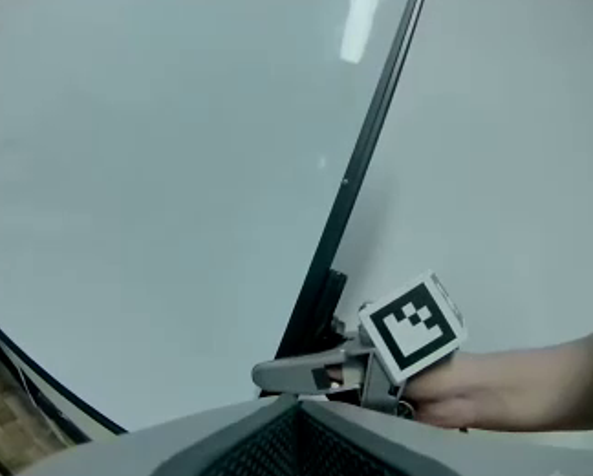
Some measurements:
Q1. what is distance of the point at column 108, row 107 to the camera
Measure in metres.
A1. Looks like 0.346 m.

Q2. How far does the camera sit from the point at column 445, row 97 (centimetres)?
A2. Close to 71.7 cm.

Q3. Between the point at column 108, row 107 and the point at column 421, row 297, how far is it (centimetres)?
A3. Straight line: 46.3 cm.

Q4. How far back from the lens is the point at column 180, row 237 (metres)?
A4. 0.318 m.

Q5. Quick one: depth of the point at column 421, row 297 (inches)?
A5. About 7.5 in.

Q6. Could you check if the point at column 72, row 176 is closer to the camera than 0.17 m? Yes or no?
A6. No.

